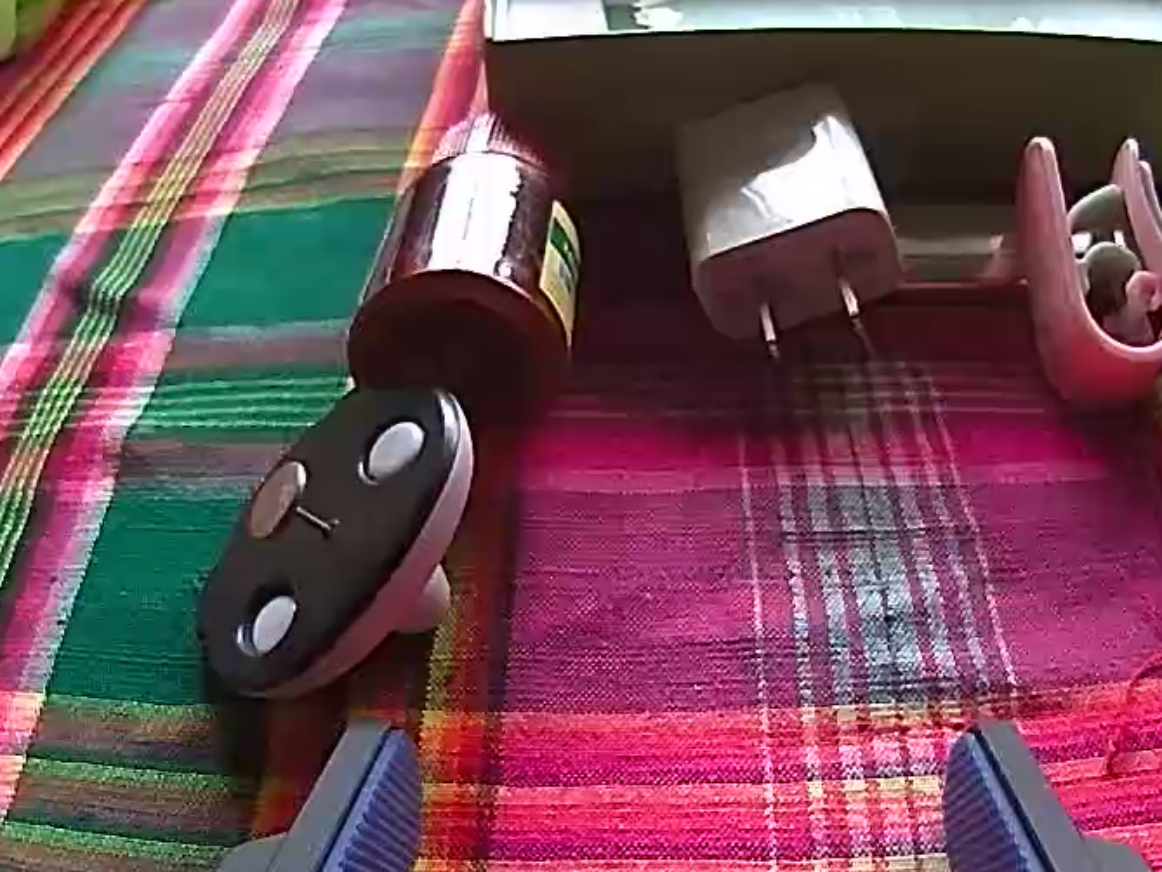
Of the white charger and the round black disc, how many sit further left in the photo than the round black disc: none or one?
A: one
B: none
B
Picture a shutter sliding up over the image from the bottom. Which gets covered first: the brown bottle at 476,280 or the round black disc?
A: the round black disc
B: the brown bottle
A
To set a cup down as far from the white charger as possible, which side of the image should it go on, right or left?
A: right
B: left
B
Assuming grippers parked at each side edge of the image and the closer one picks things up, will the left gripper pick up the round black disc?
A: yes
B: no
A
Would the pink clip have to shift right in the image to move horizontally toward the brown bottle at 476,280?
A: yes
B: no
B
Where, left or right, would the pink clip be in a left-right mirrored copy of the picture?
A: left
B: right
A
